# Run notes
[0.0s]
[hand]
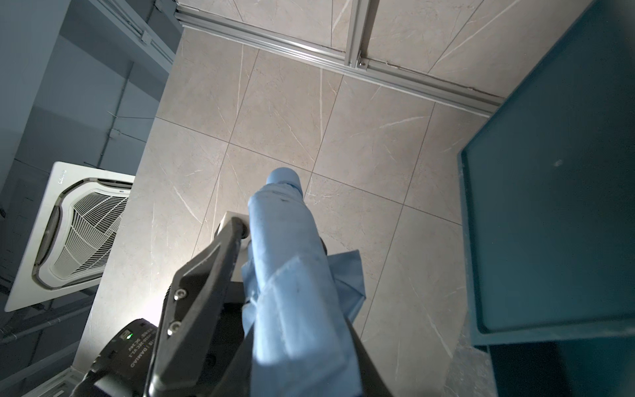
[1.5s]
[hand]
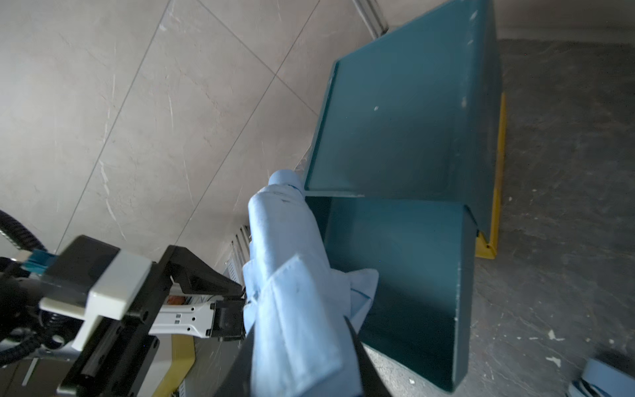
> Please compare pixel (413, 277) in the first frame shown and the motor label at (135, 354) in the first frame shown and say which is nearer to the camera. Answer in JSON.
{"value": "motor label at (135, 354) in the first frame shown"}
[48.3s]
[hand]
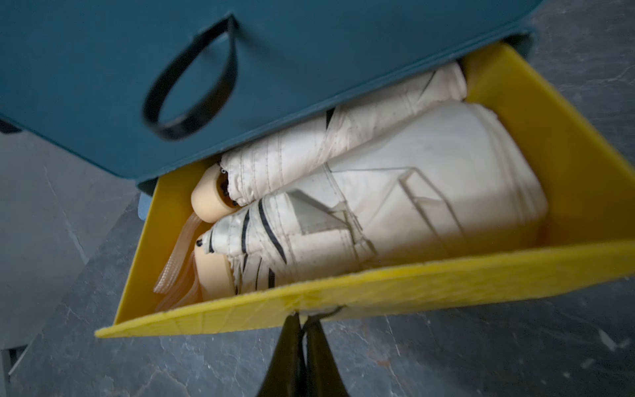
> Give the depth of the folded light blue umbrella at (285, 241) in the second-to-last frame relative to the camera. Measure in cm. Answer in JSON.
{"value_cm": 9.9}
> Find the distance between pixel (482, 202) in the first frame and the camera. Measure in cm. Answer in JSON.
{"value_cm": 20.8}
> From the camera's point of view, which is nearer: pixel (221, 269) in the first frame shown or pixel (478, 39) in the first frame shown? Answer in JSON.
{"value": "pixel (221, 269) in the first frame shown"}
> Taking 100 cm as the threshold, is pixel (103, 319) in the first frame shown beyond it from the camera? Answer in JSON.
{"value": false}
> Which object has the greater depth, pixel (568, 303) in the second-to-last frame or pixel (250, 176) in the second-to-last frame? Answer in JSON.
{"value": "pixel (250, 176) in the second-to-last frame"}
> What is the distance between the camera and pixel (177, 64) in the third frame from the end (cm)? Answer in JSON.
{"value_cm": 65.8}
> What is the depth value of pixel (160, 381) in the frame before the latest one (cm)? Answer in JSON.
{"value_cm": 69.0}
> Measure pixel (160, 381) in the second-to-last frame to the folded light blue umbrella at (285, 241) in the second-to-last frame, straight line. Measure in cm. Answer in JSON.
{"value_cm": 89.8}
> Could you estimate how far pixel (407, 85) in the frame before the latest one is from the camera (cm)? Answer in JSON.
{"value_cm": 23.1}
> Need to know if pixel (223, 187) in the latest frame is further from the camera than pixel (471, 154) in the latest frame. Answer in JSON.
{"value": true}
